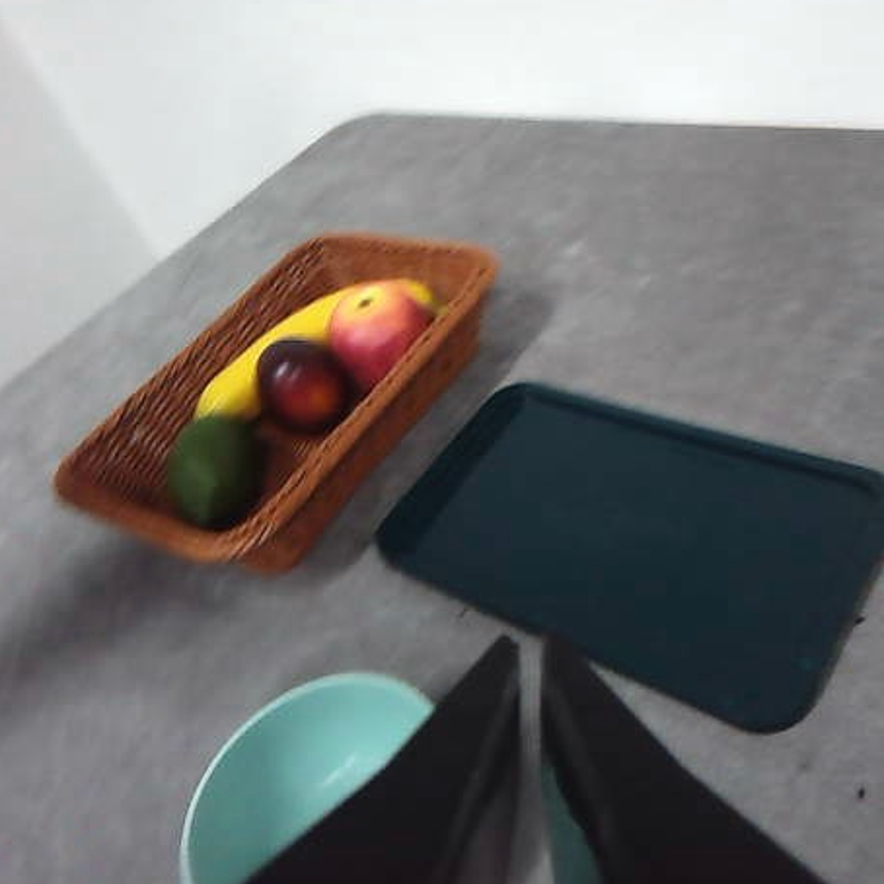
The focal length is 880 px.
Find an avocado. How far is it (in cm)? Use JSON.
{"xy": [213, 468], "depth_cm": 54.3}
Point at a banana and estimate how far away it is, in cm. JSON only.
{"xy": [230, 392], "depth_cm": 60.7}
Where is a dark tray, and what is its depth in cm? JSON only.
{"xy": [645, 544], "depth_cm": 48.0}
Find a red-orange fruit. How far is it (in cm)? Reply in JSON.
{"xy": [374, 331], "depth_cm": 57.8}
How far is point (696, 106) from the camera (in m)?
0.782
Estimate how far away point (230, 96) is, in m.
1.066
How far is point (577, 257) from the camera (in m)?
0.698
